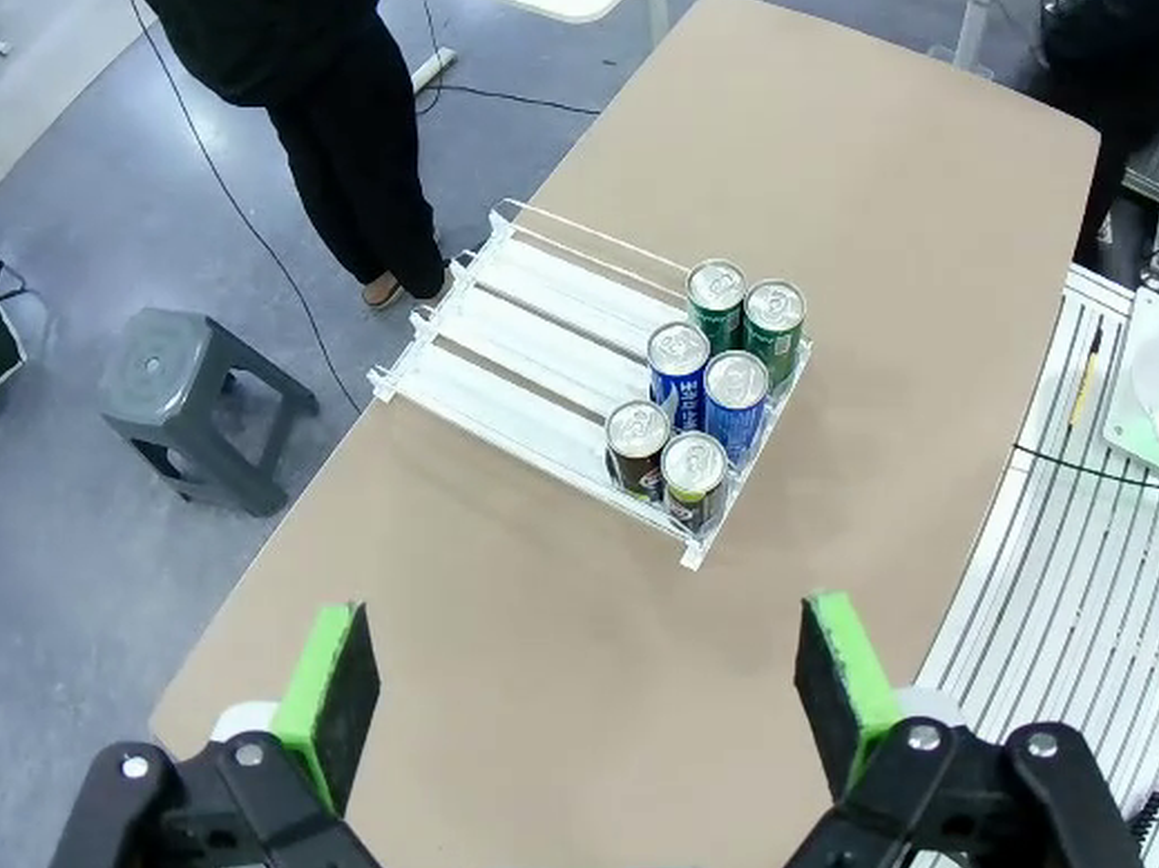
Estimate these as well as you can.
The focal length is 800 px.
Query: From this photo, how wide is the dark can seen at <637, 429>? [cm]
Result: Just about 4.5 centimetres.
